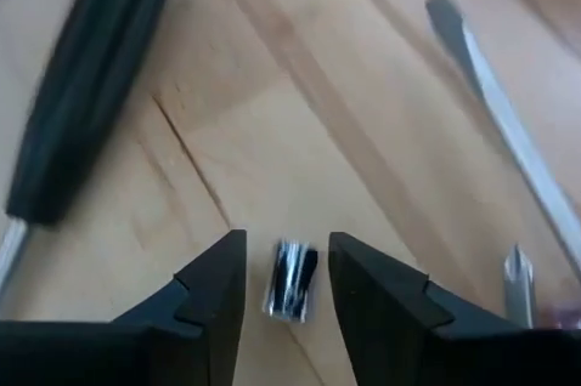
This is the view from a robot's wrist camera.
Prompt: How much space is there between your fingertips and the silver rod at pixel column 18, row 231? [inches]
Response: 3.7

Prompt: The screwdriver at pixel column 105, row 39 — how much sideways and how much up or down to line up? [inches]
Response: left 2.3, up 2.2

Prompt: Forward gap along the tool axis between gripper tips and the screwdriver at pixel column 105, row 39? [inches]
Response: 1.6

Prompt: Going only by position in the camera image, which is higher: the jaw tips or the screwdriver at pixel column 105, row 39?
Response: the screwdriver at pixel column 105, row 39

